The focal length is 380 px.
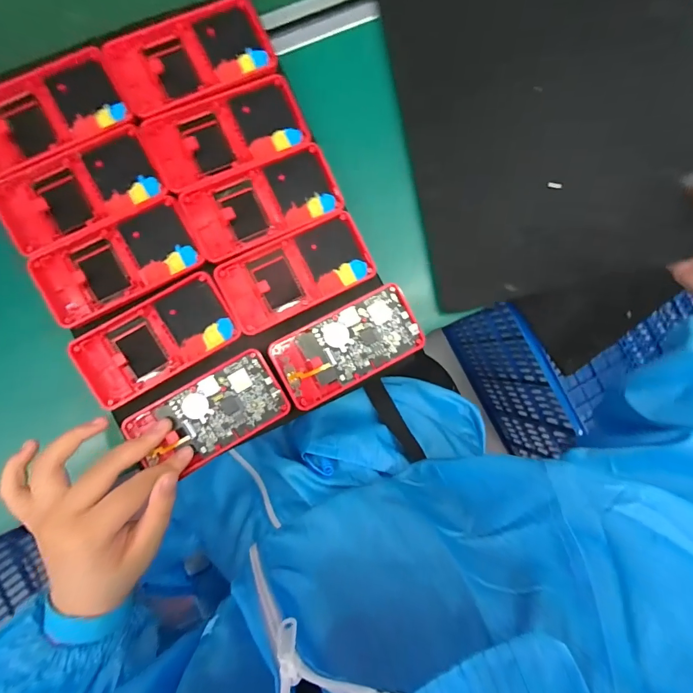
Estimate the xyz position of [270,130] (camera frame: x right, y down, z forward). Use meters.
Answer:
(-0.064, -0.180, 0.317)

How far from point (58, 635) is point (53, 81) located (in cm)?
40.9

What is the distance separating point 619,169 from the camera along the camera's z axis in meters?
0.330

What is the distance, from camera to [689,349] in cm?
30.7

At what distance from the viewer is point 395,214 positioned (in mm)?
352

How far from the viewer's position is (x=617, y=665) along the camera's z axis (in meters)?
0.168

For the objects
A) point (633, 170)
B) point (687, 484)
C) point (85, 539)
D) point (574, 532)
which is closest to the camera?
point (574, 532)

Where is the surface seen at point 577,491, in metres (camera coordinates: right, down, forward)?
(0.138, 0.087, 0.228)

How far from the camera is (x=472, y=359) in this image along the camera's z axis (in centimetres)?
106.5

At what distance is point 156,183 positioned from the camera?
309 millimetres

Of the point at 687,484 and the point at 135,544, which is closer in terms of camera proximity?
the point at 135,544

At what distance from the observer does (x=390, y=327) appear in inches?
12.72

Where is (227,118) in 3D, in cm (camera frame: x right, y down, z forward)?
(-10.0, -19.0, 31.8)

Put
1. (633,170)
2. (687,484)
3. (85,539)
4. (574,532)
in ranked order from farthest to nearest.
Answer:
(633,170)
(687,484)
(85,539)
(574,532)

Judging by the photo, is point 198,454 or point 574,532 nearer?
point 574,532

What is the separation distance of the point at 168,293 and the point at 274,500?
24.5 cm

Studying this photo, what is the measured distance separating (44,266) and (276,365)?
7.62 inches

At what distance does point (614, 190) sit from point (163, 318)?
0.399 m

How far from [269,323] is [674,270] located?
1.217 feet

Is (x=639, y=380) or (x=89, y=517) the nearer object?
(x=89, y=517)

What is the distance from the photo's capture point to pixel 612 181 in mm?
332

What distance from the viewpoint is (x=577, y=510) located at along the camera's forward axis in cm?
22.1

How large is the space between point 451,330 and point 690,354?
0.791 m
